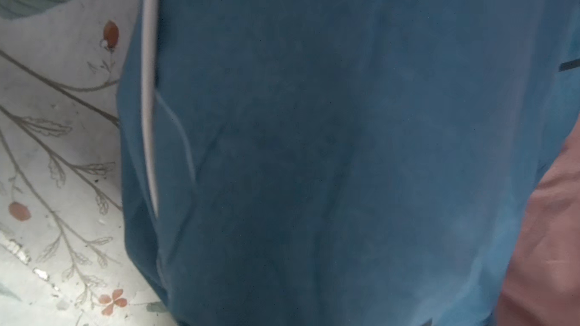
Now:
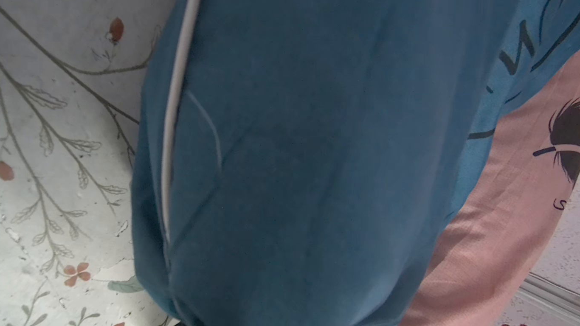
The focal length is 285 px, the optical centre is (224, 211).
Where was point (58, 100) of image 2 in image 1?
[61, 126]
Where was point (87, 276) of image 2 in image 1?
[124, 302]
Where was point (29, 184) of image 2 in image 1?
[47, 219]
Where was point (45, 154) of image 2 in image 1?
[58, 186]
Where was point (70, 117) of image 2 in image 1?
[77, 142]
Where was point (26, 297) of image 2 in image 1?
out of view
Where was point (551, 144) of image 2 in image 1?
out of view
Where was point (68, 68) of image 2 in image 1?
[66, 89]
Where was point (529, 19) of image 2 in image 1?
out of view
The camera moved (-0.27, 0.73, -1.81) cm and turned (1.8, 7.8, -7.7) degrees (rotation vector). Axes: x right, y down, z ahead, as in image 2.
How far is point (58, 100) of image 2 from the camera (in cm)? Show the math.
Match in image 1: (61, 126)
Lens distortion: small, but non-square pixels can throw off triangulation
Estimated depth ≈ 11.8 cm
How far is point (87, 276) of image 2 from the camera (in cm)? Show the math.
Match in image 1: (124, 302)
Lens distortion: small
Without the rotation = (124, 302) rotated by (-1.8, -7.8, 7.7) degrees = (64, 300)
Disparity in y = 300 - 276 = 24 px
Pixels from centre = 300 - 211 = 89 px
Depth = (focal length × move down - pixels from centre × move ahead) / disparity = (285 × 0.73 - 89 × (-1.81)) / 24 = (208.05 - (-161.09)) / 24 = 369.14 / 24 = 15.4 cm
